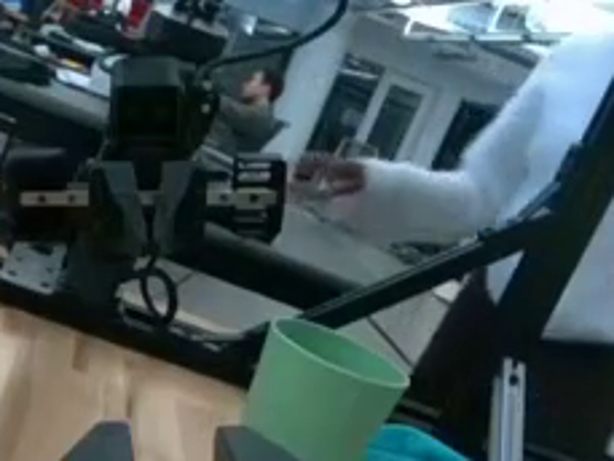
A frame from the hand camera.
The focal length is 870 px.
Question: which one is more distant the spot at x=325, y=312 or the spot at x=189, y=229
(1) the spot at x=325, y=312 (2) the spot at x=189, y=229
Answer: 1

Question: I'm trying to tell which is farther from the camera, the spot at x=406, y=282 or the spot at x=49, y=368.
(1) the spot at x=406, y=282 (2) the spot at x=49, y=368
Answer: 1

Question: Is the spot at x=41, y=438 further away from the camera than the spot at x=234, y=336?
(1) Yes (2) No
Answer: 2

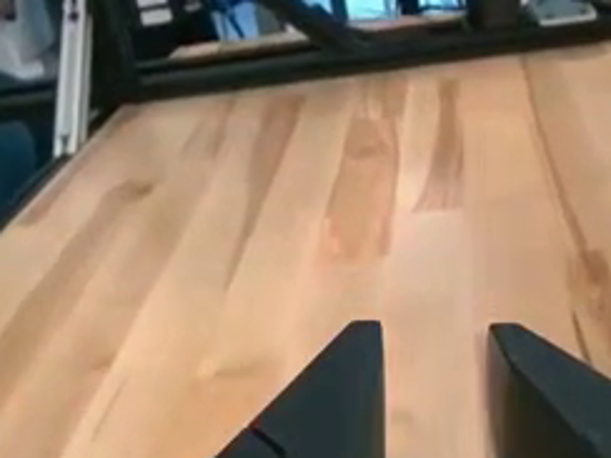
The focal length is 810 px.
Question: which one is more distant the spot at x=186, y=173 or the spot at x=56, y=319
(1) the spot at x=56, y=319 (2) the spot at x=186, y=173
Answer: 2

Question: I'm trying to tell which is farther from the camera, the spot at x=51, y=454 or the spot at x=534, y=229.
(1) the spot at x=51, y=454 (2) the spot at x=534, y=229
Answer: 2

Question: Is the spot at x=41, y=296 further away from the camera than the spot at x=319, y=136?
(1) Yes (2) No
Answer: 2

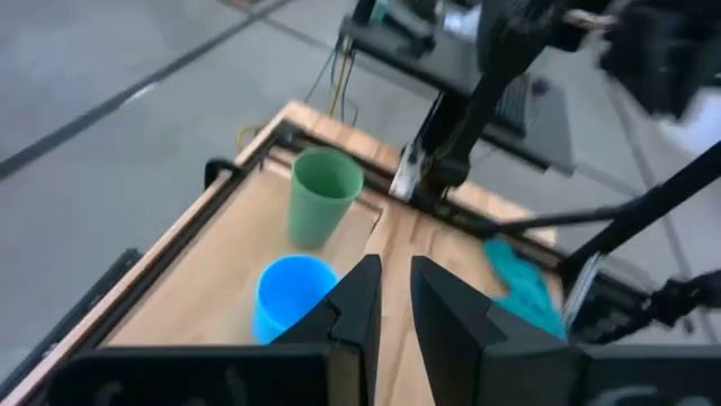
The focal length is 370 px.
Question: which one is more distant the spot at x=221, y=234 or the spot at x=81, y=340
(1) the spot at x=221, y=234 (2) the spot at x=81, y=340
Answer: 1

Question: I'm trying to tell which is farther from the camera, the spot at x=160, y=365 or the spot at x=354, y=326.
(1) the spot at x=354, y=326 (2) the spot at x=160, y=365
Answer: 1

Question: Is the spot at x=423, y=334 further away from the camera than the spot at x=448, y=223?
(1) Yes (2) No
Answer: 2

